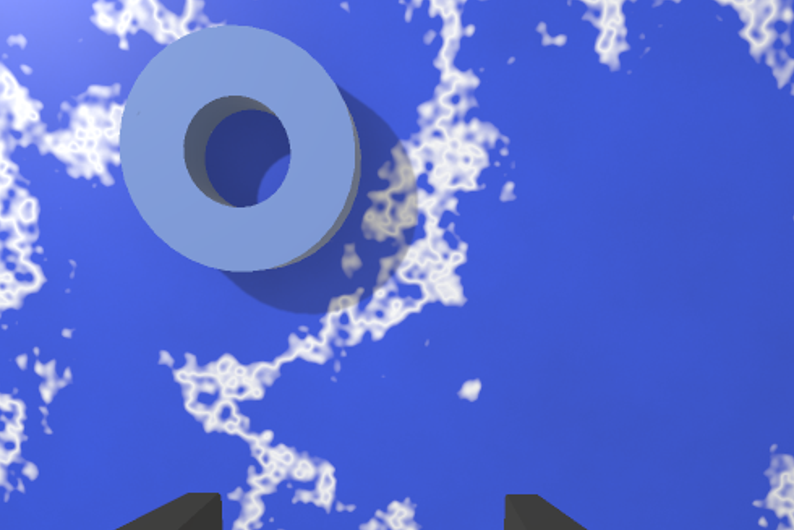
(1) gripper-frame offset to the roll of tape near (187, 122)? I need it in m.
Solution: 0.055m to the left / 0.098m up / 0.061m forward.
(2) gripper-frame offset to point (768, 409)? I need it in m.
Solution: 0.134m to the right / 0.007m up / 0.078m forward.
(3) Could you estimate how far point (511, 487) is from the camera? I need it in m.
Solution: 0.226m.
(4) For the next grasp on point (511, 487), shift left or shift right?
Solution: Right.
